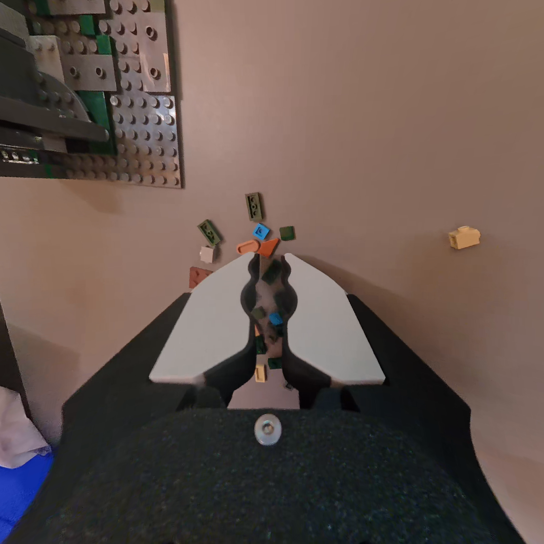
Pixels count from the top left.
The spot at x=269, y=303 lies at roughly 6.4 inches from the camera.
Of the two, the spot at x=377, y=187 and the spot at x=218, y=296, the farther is the spot at x=377, y=187.
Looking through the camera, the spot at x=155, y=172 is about 5.6 inches away.
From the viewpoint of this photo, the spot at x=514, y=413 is 6.2 inches away.
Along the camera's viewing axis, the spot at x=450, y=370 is 6.1 inches out.
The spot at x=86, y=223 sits 6.5 inches from the camera.
